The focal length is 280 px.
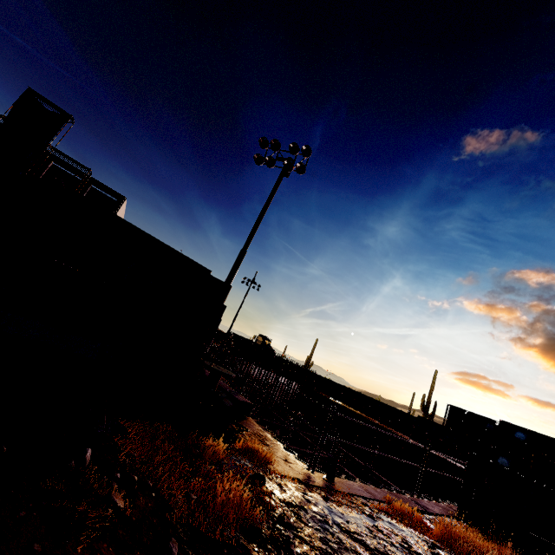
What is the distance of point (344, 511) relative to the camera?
15.5ft

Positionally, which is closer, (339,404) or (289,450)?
(289,450)

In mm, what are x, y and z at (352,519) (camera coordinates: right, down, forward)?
(1230, 3961, 4551)

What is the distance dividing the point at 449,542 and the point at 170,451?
17.8ft

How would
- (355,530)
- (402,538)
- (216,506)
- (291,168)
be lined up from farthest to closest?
(291,168) → (402,538) → (355,530) → (216,506)

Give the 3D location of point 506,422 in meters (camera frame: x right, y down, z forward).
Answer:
(21.32, 13.55, 25.89)

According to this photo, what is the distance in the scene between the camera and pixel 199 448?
4.25 metres

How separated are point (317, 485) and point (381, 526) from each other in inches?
47.0

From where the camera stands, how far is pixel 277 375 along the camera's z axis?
37.8 metres

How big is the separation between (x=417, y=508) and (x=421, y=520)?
98 cm

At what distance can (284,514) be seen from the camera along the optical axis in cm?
368

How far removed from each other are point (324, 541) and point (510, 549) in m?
5.13

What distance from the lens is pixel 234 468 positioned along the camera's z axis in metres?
4.23

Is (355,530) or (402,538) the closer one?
(355,530)

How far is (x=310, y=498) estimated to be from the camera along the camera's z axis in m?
4.52

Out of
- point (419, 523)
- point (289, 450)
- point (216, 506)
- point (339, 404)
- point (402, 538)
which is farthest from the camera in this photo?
point (339, 404)

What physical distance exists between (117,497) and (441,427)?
33177 mm

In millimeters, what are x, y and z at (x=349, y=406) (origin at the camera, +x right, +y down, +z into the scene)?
(9589, 17054, 36750)

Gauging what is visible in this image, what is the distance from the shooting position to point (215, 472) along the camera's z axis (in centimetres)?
375

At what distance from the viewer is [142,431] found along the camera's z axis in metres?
4.05

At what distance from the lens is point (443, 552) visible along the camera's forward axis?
459 centimetres

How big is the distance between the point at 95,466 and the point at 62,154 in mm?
37374

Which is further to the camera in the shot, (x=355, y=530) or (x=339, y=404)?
(x=339, y=404)
